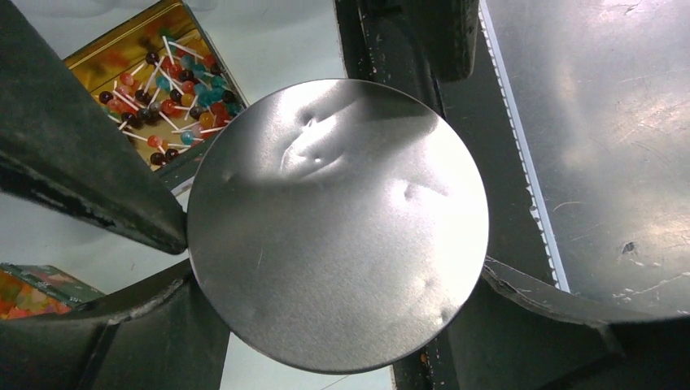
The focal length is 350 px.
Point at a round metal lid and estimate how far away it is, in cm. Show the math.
Location: (338, 221)
Edge pixels: (232, 330), (442, 120)
Apparent span = sqrt((442 - 232)^2 + (330 - 120)^2) = 297 px
Physical span: about 8.1 cm
Depth = focal length * physical span / apparent span = 350 * 8.1 / 297 = 9.5 cm
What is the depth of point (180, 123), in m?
0.37
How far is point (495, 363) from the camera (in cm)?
8.3
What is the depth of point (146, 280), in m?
0.09
